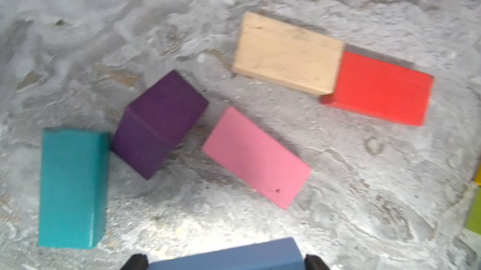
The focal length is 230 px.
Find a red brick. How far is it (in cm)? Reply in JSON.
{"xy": [380, 88], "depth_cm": 13.7}
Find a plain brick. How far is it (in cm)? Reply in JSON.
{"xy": [287, 51], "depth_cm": 13.1}
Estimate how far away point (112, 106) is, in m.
0.138
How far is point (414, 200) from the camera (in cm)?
16.1
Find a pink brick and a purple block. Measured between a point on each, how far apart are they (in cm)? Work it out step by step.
Pink brick: at (257, 156), depth ≈ 13.3 cm
Purple block: at (159, 123), depth ≈ 11.6 cm
Offset across the image ≈ 5.3 cm
Depth offset = 13.3 − 11.6 = 1.7 cm
Distance = √(offset across the image² + depth offset²) = √(5.3² + 1.7²) = 5.6 cm
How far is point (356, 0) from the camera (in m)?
0.146
